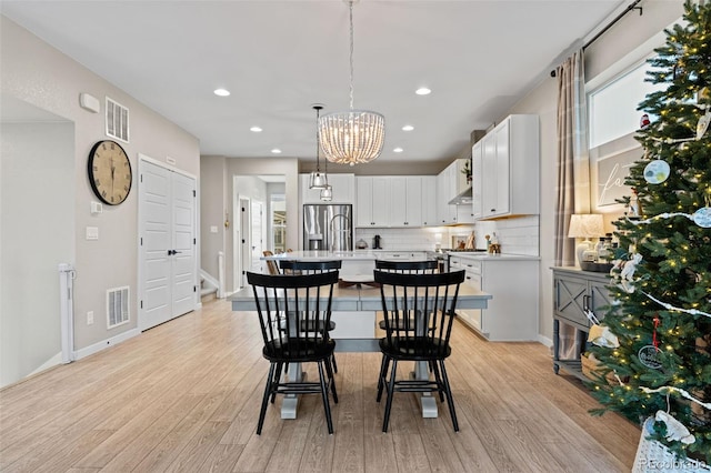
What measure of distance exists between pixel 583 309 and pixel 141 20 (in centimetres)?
394

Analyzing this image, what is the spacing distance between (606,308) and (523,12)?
7.25 feet

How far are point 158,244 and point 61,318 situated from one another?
5.41ft

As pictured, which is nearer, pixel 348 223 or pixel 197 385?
pixel 197 385

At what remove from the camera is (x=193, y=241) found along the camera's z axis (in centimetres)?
602

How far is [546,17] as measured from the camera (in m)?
2.88

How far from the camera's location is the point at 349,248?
307 inches

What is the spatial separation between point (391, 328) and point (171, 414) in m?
1.52

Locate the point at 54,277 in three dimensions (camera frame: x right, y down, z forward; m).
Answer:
(-2.87, 0.39, 3.66)

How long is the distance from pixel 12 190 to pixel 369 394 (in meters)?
3.80

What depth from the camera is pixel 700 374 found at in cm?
145

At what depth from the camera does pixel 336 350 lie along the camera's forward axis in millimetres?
2625

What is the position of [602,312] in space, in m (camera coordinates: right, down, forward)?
(1.68, 0.52, 2.60)

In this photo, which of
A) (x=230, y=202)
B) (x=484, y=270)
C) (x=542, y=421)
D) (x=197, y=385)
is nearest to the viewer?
(x=542, y=421)

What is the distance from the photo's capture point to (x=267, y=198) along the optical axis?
10477 millimetres

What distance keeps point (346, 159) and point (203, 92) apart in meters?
2.24

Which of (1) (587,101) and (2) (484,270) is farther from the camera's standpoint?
(2) (484,270)

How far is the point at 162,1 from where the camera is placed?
269 cm

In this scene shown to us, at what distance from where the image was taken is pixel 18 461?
6.43 feet

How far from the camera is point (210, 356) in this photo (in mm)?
3662

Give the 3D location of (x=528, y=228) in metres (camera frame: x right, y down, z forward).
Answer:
(1.99, -0.10, 4.42)

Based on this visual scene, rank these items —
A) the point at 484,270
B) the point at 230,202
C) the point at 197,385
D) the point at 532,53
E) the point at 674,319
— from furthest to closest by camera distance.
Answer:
the point at 230,202 → the point at 484,270 → the point at 532,53 → the point at 197,385 → the point at 674,319

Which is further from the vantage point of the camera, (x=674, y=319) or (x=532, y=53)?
(x=532, y=53)
